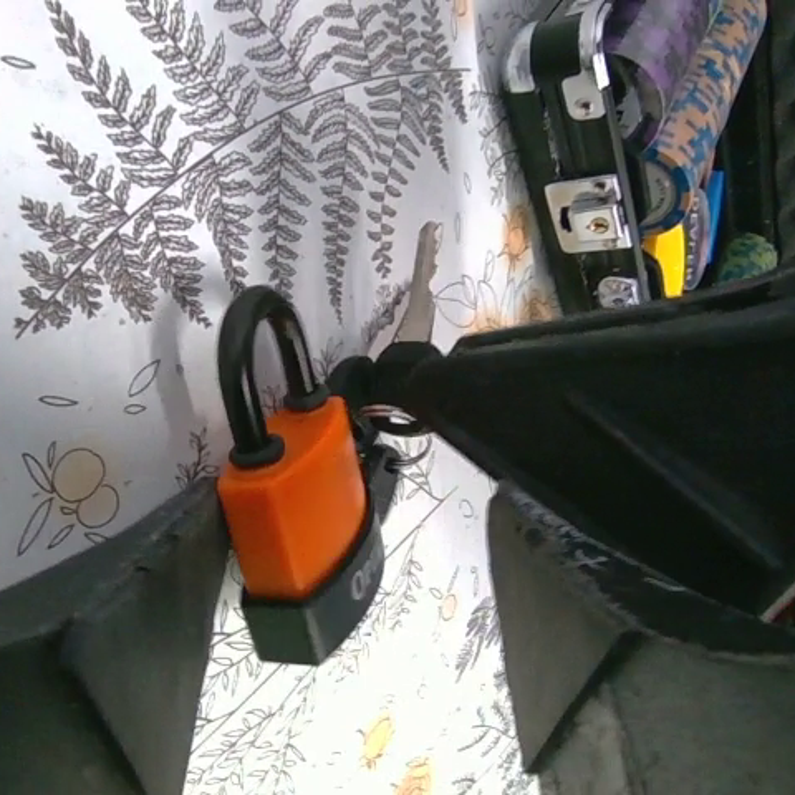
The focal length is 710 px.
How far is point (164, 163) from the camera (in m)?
0.14
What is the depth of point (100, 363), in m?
0.13
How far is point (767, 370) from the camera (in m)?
0.12
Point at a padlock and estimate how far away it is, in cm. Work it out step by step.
Position in the image: (293, 492)
Endpoints: (253, 287), (328, 655)
Span in the image = sqrt((328 - 253)^2 + (655 - 287)^2) = 376 px
True span: about 7.5 cm
Distance from the camera = focal length * true span / span in the image = 710 * 7.5 / 376 = 14.2 cm
